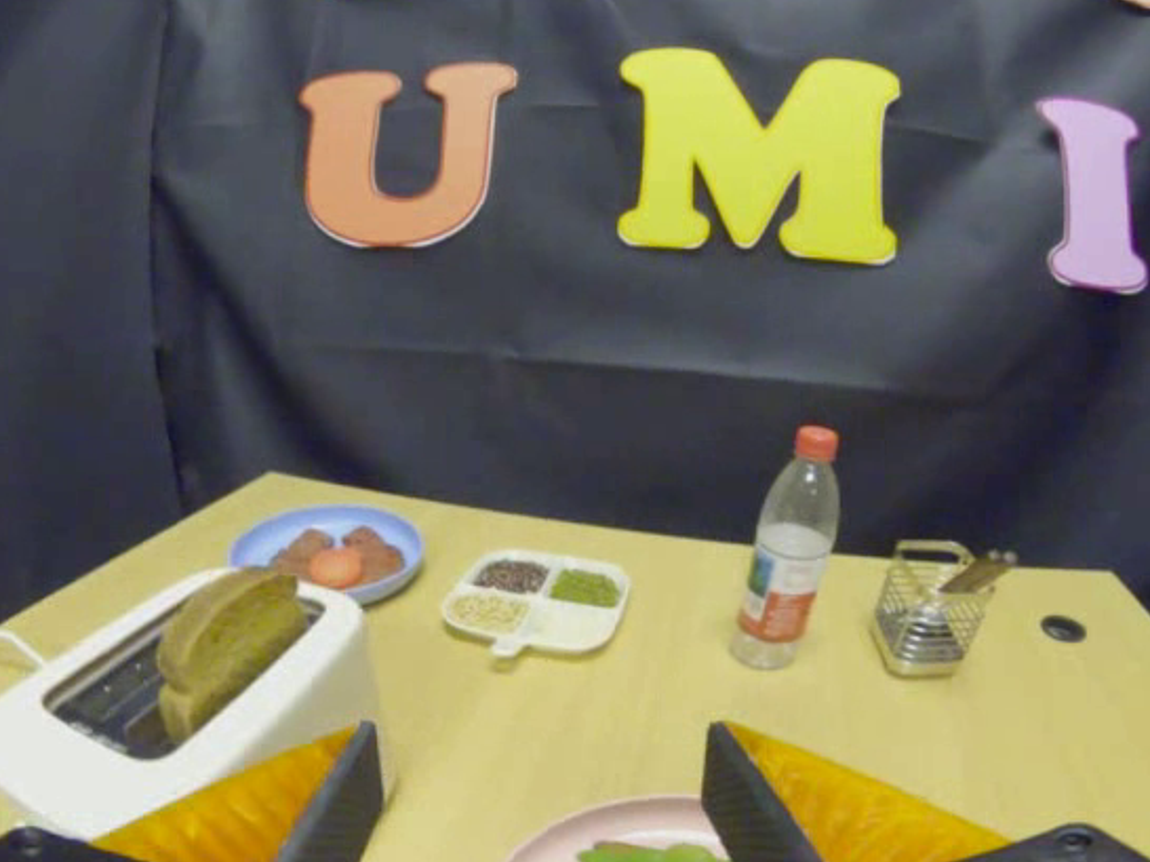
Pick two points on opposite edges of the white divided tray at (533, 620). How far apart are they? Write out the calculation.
Real size ≈ 16.0 cm
Edge pixels: (447, 593), (619, 620)
Apparent size = √((619 - 447)² + (620 - 593)²) = 174 px
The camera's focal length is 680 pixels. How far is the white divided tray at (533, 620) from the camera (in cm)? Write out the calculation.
Depth = focal length × real size / apparent size = 680 × 16.0 / 174 = 62.5 cm
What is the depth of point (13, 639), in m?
0.439
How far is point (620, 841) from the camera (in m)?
0.329
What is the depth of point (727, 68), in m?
0.738
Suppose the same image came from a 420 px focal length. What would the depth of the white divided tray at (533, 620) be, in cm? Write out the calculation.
Depth = focal length × real size / apparent size = 420 × 16.0 / 174 = 38.6 cm
